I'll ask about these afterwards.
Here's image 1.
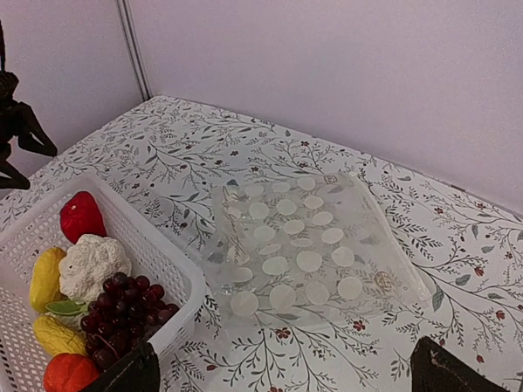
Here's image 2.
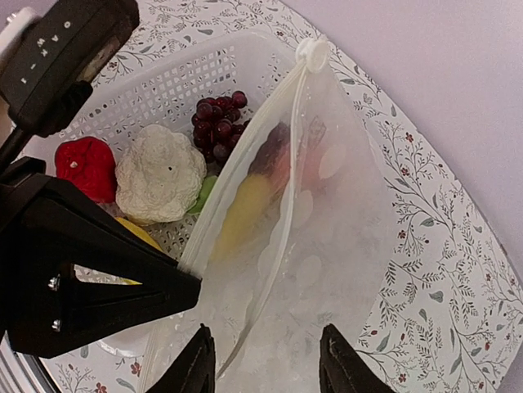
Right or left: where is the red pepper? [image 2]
left
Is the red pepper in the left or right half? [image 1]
left
